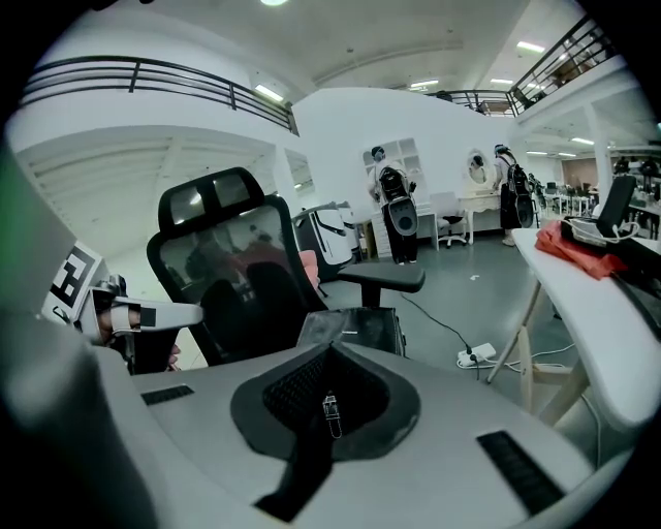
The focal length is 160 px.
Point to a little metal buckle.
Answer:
(331, 412)

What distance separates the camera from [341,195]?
2.778 m

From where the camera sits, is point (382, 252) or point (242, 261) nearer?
point (242, 261)

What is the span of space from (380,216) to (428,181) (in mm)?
1048

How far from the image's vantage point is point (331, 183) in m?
2.804

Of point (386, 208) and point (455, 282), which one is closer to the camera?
point (455, 282)

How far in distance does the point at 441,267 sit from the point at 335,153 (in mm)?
2642

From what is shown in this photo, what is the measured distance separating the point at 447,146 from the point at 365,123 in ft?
4.828

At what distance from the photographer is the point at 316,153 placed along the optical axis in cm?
274.3

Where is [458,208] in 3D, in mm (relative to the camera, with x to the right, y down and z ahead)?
(2180, -996, 2158)

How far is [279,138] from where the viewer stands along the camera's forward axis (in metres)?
2.238

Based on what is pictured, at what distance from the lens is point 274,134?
213.6 centimetres

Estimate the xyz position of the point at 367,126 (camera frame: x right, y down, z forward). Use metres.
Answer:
(0.629, -2.446, 2.159)

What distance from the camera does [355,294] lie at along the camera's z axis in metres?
1.725

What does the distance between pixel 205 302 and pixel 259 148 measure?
274.0 centimetres

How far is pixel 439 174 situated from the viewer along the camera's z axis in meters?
2.070

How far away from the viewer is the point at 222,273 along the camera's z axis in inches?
17.45

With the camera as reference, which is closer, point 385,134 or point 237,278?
point 237,278
